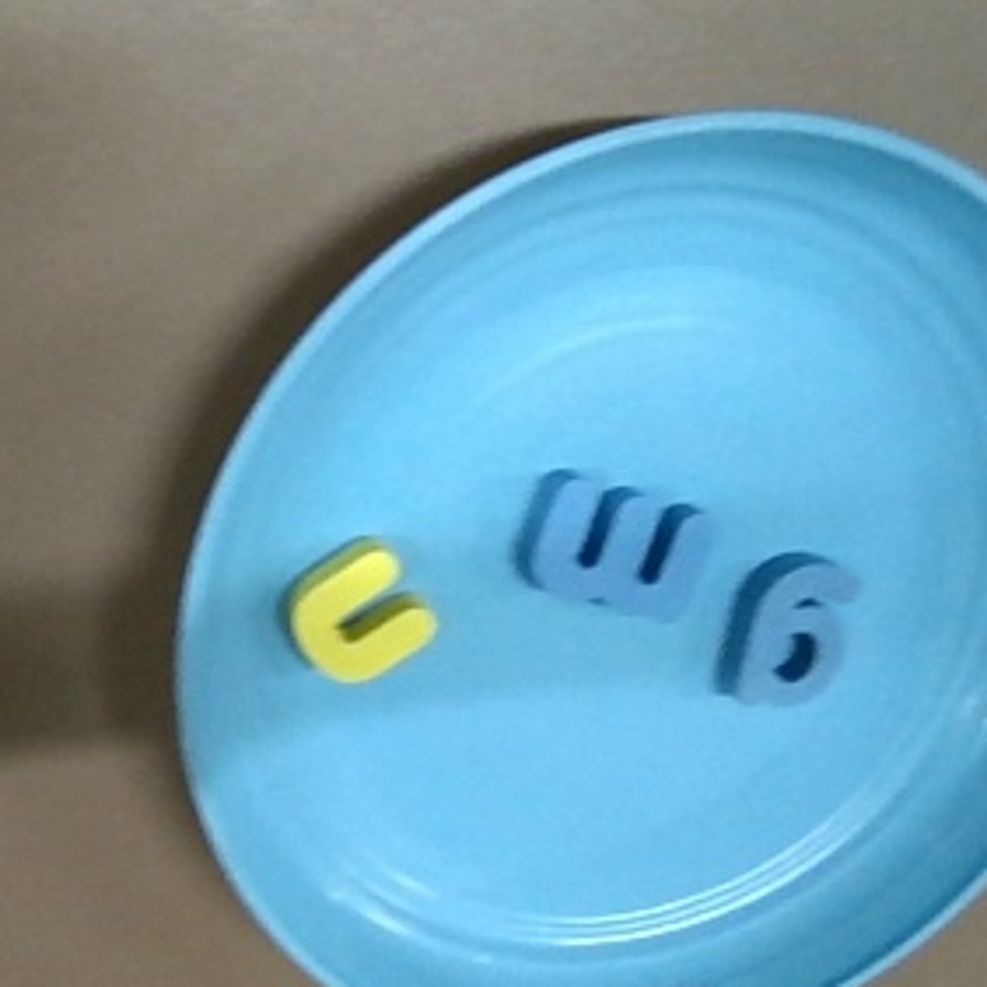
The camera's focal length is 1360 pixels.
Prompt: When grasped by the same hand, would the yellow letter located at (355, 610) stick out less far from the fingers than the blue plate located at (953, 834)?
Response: yes

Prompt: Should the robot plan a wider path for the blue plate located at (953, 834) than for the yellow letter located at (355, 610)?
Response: yes

